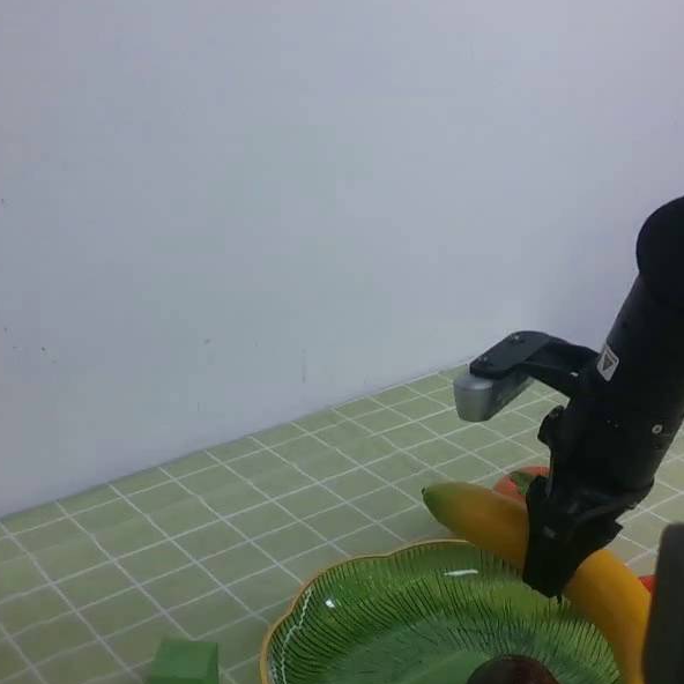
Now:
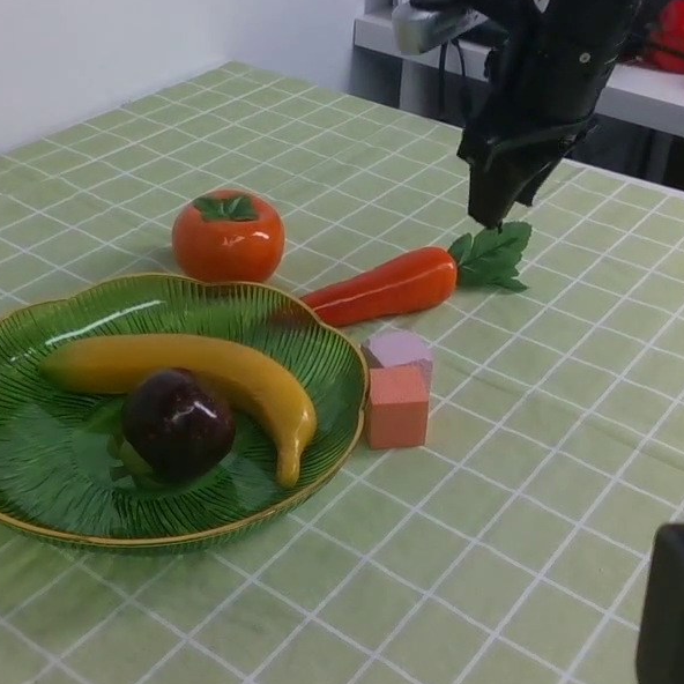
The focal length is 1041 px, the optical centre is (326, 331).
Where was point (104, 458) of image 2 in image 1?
out of view
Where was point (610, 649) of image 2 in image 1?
out of view
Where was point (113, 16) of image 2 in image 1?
[443, 293]
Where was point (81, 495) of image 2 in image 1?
out of view
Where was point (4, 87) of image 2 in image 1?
[341, 350]
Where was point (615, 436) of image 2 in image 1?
out of view
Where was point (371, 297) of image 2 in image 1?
out of view
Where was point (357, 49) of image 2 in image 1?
hidden
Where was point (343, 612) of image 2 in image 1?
out of view
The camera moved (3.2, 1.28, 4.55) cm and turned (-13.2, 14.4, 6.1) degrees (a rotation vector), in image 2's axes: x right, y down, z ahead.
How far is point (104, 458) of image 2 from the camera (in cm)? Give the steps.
Same point in image 1: out of view, so can't triangulate
Estimated depth ≈ 56.9 cm
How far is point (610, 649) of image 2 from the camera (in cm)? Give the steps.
Same point in image 1: out of view, so can't triangulate
Estimated depth ≈ 47.2 cm
